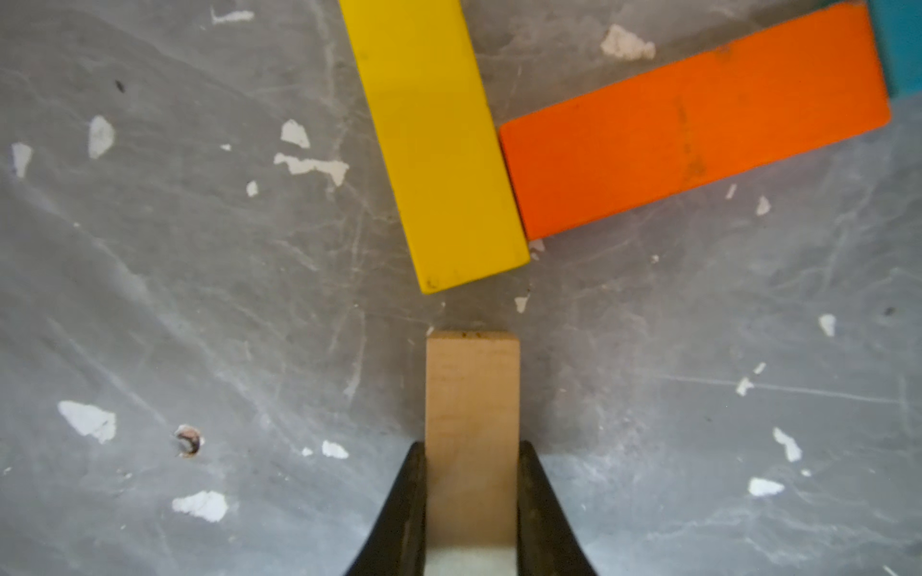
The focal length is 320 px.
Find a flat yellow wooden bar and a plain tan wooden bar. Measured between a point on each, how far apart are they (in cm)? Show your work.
Flat yellow wooden bar: at (439, 145), depth ≈ 8.3 cm
Plain tan wooden bar: at (472, 394), depth ≈ 8.2 cm
Gap across the image ≈ 6.0 cm
Depth gap = 8.3 - 8.2 = 0.1 cm
Total distance = √(gap across the image² + depth gap²) = √(6.0² + 0.1²) = 6.0 cm
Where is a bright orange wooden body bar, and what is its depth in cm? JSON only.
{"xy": [694, 124], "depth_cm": 7.8}
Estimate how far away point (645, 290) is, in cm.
9.5
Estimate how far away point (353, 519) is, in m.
0.106
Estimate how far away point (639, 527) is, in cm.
9.9
